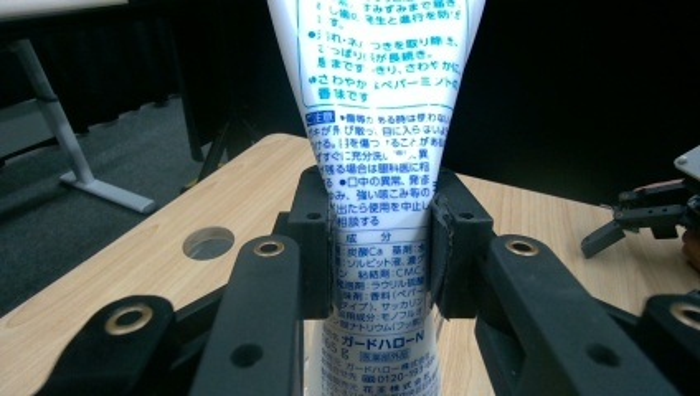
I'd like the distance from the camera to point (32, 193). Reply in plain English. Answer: The z-distance from the camera to point (32, 193) is 143.1 cm.
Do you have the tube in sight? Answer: yes
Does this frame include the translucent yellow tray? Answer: no
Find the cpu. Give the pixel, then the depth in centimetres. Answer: I can't spot any cpu.
